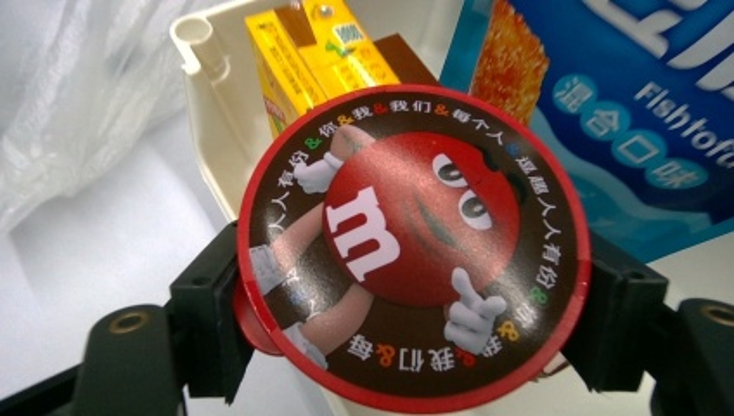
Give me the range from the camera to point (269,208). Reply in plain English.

Along the camera's viewing axis, point (269,208) is 0.073m out.

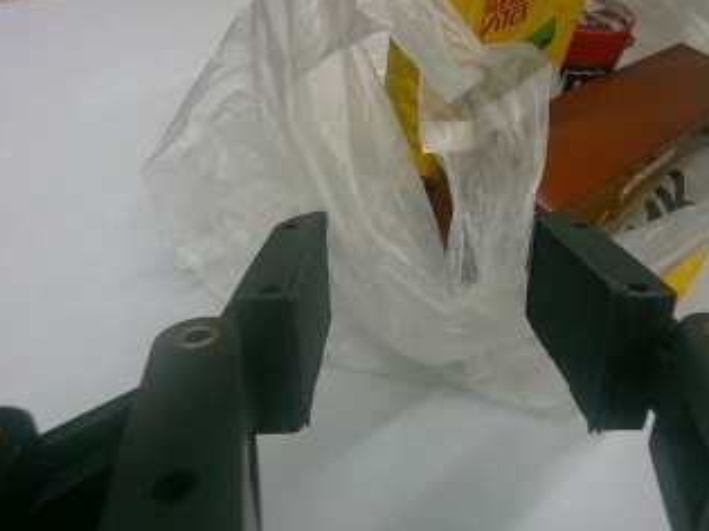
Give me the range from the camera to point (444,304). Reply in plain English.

Along the camera's viewing axis, point (444,304) is 0.134m out.

